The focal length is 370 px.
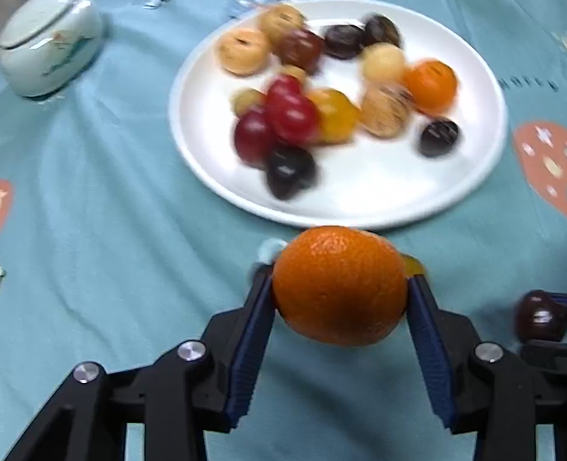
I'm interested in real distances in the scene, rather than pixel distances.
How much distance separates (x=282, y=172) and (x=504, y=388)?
0.582ft

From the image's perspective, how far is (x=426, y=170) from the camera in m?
0.237

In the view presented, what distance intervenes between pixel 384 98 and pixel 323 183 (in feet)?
0.233

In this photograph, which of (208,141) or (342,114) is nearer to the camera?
(342,114)

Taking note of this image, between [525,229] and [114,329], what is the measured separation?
28.5 cm

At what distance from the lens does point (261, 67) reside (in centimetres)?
28.9

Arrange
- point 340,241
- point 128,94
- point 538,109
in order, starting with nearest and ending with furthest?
point 340,241, point 538,109, point 128,94

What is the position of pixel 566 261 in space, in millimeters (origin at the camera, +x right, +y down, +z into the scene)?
(198, 28, 203)

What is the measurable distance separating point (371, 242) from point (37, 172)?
305 mm

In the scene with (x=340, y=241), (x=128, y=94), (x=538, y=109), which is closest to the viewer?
(x=340, y=241)

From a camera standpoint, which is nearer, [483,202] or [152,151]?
[483,202]

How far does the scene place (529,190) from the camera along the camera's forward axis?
22.7 centimetres

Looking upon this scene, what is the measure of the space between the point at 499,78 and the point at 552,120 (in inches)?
2.62

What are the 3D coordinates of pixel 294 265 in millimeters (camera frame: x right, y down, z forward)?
(3, 11, 112)

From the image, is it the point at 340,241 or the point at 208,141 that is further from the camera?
the point at 208,141

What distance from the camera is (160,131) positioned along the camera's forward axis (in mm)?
282

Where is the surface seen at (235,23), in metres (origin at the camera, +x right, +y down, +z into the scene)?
(-0.049, -0.185, 0.293)

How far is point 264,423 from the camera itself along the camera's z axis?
0.613ft

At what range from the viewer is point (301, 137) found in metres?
0.214

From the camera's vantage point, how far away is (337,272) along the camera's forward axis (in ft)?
0.354

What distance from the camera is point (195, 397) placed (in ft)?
0.238

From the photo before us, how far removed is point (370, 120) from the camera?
9.25 inches

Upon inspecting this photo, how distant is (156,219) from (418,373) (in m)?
0.195
